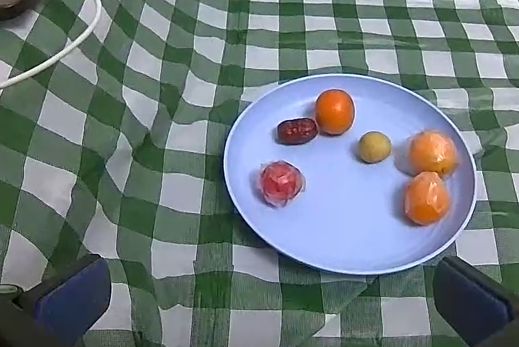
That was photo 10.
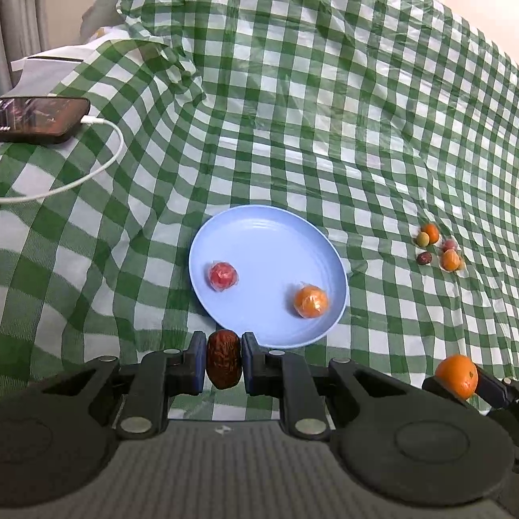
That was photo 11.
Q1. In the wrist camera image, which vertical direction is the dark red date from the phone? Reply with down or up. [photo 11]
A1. down

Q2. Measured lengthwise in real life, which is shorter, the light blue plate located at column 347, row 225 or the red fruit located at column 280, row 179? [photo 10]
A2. the red fruit

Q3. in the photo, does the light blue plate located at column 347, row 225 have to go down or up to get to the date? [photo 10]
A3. up

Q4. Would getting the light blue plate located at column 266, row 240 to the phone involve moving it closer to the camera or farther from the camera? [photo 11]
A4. closer

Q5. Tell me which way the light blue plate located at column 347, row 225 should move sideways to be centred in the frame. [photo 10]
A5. left

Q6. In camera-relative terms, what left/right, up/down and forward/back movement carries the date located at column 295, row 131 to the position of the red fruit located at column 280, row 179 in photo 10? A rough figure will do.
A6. left 0 inches, down 1 inch, back 2 inches

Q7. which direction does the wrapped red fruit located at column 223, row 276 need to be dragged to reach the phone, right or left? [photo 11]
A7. left

